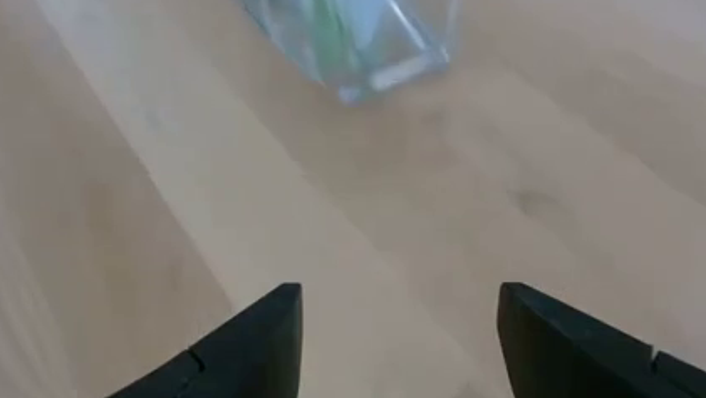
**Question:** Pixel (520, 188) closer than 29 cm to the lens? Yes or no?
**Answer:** yes

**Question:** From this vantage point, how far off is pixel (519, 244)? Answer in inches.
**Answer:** 6.7 in

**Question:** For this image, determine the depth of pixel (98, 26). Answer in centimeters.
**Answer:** 26.1 cm

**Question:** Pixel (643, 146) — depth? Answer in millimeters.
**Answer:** 191 mm

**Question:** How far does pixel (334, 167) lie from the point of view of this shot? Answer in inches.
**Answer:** 7.7 in

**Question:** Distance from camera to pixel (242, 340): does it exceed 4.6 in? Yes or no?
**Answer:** no

